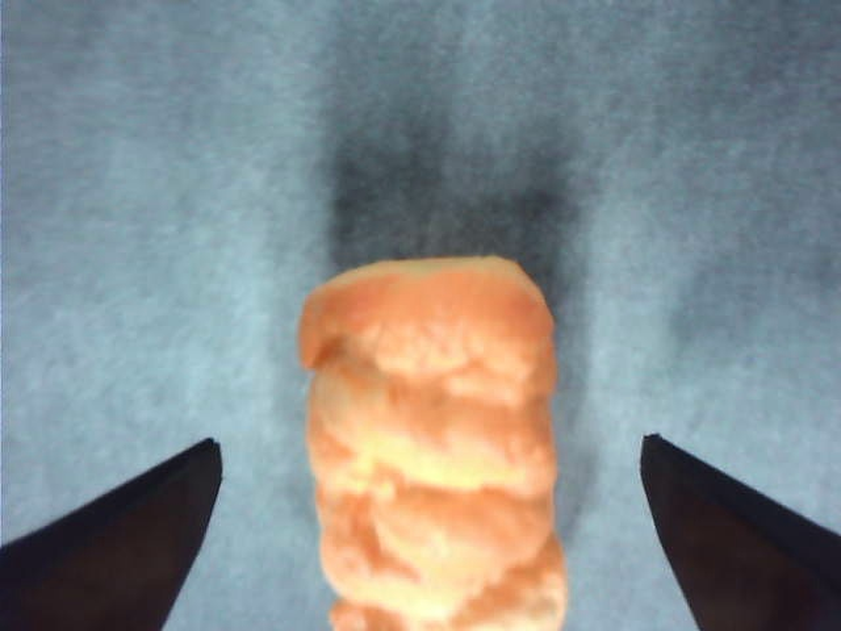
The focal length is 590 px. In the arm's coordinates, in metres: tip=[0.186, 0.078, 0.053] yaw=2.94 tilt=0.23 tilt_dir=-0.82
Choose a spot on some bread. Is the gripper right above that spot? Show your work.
Bread: at (430, 354)
Where the gripper would land: (435, 456)
Gap right in the picture ~ 0.000 m
Gap up in the picture ~ 0.025 m
Picture right, in the arm's axes = (cos(yaw), sin(yaw)) = (cos(2.94), sin(2.94)) = (-0.980, 0.200)
Picture up, in the arm's axes = (-sin(yaw), cos(yaw)) = (-0.200, -0.980)
Move = gap right * picture right + gap up * picture up = 0.000 * (-0.980, 0.200) + 0.025 * (-0.200, -0.980) = (-0.005, -0.025) m
Goal = tip + move = (0.186, 0.078) + (-0.005, -0.025) = (0.181, 0.053) m
Length of the move = sqrt((-0.005)**2 + (-0.025)**2) = 0.025 m
Lined up (within 0.02 m)? 0.025 >= 0.02, so no
